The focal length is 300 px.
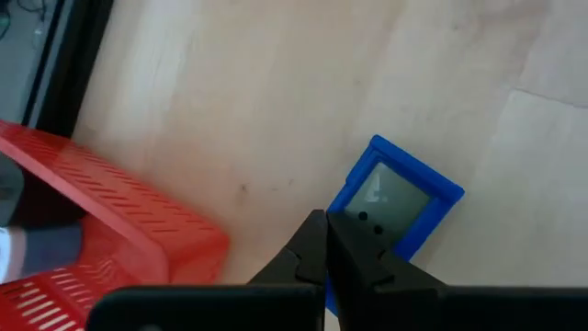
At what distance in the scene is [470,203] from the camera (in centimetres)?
10.0

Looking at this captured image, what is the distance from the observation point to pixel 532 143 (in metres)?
0.10

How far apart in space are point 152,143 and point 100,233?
6.0cm

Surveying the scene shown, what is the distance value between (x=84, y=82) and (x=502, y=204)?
20.4cm

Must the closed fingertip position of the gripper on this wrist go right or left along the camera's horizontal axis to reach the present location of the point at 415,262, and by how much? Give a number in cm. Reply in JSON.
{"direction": "right", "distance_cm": 3.2}

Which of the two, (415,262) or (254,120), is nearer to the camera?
(415,262)

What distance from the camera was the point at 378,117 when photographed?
0.365 ft

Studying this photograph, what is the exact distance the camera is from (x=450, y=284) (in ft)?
0.33

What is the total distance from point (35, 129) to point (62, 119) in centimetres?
1.5

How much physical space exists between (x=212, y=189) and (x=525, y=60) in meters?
0.13

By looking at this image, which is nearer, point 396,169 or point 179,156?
point 396,169

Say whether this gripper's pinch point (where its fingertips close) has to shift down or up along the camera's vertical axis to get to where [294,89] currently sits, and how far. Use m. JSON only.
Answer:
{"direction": "up", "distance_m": 0.052}

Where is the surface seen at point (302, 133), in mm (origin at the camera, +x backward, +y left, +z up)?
(-121, -3, 14)

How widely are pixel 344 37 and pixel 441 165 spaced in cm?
6.1

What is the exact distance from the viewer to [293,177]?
12.1 cm

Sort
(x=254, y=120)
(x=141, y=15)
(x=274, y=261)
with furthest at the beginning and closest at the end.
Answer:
(x=141, y=15), (x=254, y=120), (x=274, y=261)

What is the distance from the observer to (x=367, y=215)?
0.10 metres

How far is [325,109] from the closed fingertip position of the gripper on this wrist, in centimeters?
4.3

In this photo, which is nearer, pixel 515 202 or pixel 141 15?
pixel 515 202

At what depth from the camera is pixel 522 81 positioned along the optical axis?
9.6cm

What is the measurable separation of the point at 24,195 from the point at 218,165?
0.09m

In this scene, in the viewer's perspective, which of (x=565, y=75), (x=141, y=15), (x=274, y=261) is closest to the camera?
(x=274, y=261)

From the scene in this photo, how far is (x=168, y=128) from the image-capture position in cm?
14.3

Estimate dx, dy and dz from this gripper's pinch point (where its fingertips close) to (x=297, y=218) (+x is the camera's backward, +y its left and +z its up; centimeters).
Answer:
(-1.1, 1.0, -0.1)

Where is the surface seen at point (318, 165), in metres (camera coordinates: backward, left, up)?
(-0.118, -0.009, 0.002)

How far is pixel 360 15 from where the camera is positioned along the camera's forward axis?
0.376ft

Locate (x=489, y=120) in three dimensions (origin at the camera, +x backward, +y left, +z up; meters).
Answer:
(-0.099, -0.065, 0.016)
